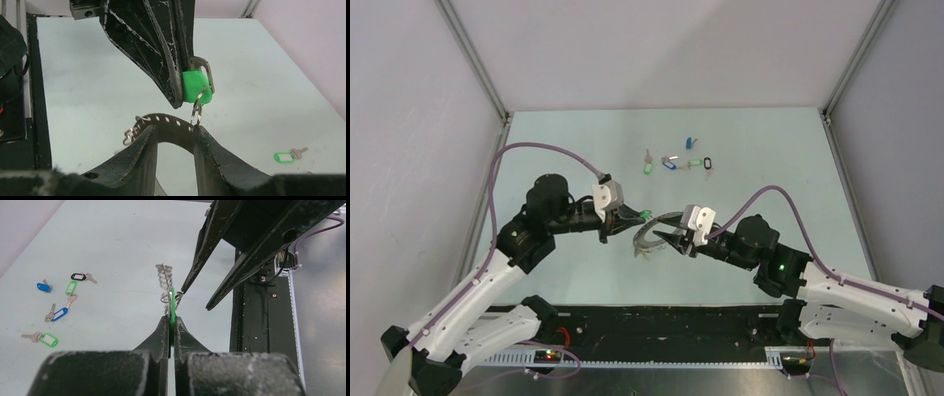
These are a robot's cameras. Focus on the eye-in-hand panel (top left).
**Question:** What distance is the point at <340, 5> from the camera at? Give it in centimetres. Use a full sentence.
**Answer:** In this image, the depth of the point at <340, 5> is roughly 62.6 cm.

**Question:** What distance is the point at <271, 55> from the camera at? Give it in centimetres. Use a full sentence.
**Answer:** In this image, the depth of the point at <271, 55> is roughly 75.2 cm.

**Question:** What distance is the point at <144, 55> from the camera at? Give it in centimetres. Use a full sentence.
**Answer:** In this image, the depth of the point at <144, 55> is roughly 17.8 cm.

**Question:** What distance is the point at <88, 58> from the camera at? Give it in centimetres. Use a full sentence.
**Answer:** In this image, the depth of the point at <88, 58> is roughly 55.5 cm.

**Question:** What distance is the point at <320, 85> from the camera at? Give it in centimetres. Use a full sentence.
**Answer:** In this image, the depth of the point at <320, 85> is roughly 69.7 cm.

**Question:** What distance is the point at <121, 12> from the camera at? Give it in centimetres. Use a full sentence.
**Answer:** In this image, the depth of the point at <121, 12> is roughly 16.5 cm.

